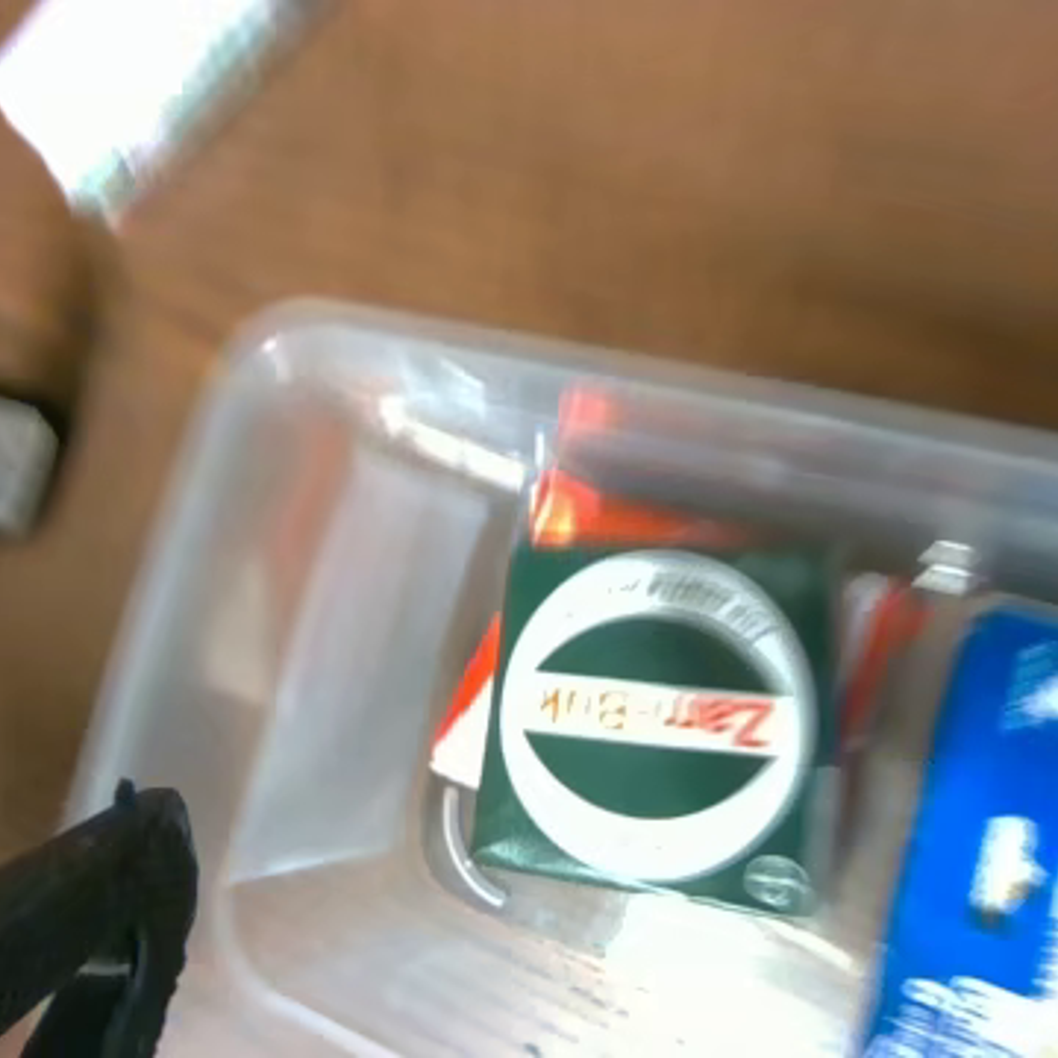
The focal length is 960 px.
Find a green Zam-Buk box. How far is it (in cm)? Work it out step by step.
Location: (662, 783)
Endpoints: (498, 690), (836, 736)
Apparent span = √((836 − 498)² + (736 − 690)²) = 341 px
Physical span ≈ 6.2 cm
Depth = focal length × physical span ÷ apparent span = 960 × 6.2 ÷ 341 = 17.5 cm
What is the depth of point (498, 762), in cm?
17.5
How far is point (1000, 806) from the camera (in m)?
0.179
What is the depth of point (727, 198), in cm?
25.3
